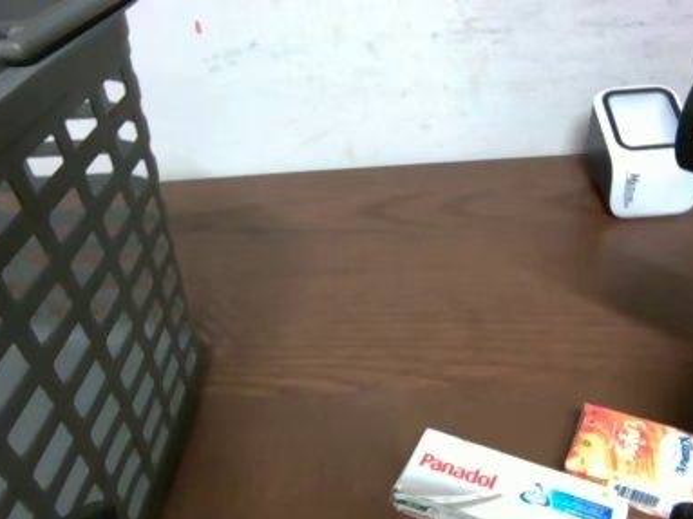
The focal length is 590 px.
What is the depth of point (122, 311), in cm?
29.3
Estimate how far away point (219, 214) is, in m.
0.624
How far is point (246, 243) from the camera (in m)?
0.580
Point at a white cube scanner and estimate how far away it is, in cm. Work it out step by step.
Location: (648, 188)
Edges: (633, 87), (651, 216)
Size in the image = sqrt((651 - 633)^2 + (216 - 87)^2) = 130 px
Real size: about 13.0 cm
Depth = focal length * real size / size in the image = 590 * 13.0 / 130 = 59.0 cm
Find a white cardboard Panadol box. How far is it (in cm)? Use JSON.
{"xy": [527, 509], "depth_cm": 33.1}
